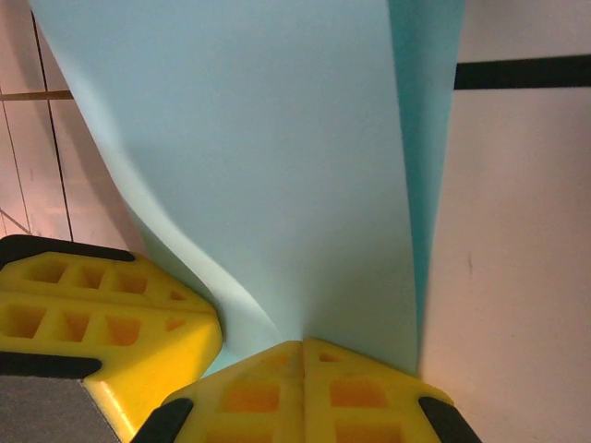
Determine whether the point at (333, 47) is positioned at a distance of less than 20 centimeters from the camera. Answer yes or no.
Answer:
yes
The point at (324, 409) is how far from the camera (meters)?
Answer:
~0.061 meters
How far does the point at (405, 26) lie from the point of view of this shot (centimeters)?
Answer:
~5.7 centimeters
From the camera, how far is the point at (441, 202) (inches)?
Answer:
~2.5 inches
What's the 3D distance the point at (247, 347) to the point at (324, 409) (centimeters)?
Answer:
~5.5 centimeters
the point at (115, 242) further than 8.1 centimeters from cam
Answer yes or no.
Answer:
yes
